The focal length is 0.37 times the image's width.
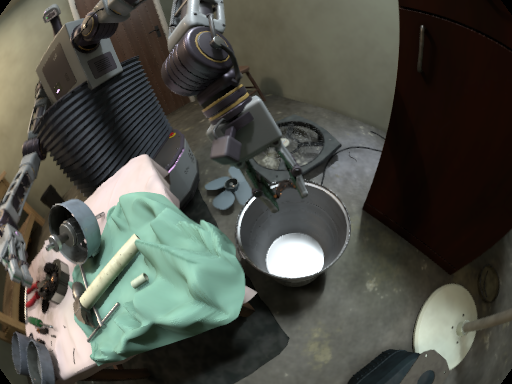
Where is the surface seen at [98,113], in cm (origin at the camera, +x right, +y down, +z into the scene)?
(-54.2, -27.0, 44.4)

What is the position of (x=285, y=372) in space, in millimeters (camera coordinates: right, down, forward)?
(88, 541, 371)

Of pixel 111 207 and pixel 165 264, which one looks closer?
pixel 165 264

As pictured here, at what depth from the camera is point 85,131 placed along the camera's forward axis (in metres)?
0.409

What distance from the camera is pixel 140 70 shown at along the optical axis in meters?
0.618

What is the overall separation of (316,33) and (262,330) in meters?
1.566

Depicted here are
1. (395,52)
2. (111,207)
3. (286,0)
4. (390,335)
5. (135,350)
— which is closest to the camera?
(135,350)

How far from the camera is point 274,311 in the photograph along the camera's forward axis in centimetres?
51.6

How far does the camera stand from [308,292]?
535mm

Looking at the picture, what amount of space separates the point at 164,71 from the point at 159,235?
0.688 feet

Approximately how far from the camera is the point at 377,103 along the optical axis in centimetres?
90.2

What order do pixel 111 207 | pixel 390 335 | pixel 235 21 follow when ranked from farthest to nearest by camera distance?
pixel 235 21
pixel 390 335
pixel 111 207

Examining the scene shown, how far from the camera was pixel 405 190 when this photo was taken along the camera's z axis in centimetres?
45.7

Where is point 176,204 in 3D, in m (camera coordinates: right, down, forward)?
(-0.158, 0.025, 0.349)

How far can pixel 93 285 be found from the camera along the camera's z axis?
165 mm

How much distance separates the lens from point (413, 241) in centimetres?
51.3

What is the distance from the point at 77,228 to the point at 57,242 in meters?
0.047

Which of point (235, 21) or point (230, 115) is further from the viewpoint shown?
point (235, 21)

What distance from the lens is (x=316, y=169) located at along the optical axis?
882 millimetres

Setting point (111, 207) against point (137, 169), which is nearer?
point (111, 207)

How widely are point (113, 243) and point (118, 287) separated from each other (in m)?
0.085

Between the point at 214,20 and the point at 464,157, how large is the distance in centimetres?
57.2

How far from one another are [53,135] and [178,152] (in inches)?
20.82
